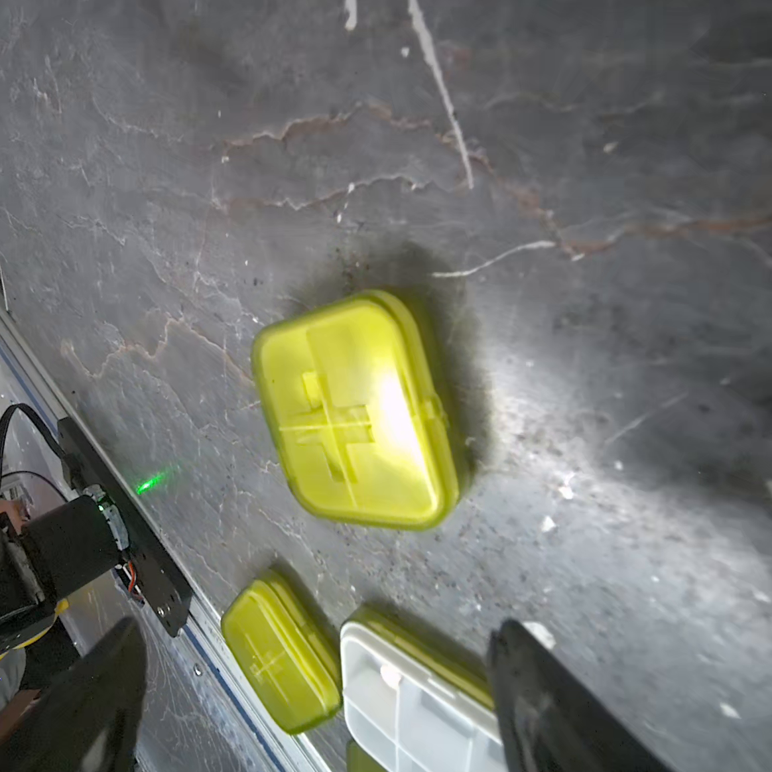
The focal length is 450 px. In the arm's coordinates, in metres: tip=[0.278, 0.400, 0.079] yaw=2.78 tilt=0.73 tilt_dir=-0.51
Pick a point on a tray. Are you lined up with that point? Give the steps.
Tray: pixel (408, 701)
Spot straight below the gripper: (448, 514)
Gap right in the picture ≈ -0.007 m
Gap up in the picture ≈ -0.085 m
Picture right, in the arm's axes = (cos(yaw), sin(yaw)) = (cos(2.78), sin(2.78)) = (-0.935, 0.354)
Picture up, in the arm's axes = (-sin(yaw), cos(yaw)) = (-0.354, -0.935)
Move = gap right × picture right + gap up × picture up = -0.007 × (-0.935, 0.354) + (-0.085) × (-0.354, -0.935) = (0.037, 0.077) m
New position = tip + move = (0.278, 0.400) + (0.037, 0.077) = (0.315, 0.477) m
Length of the move = √(0.037² + 0.077²) = 0.085 m
Lined up (within 0.02 m)? 0.085 ≥ 0.02, so no
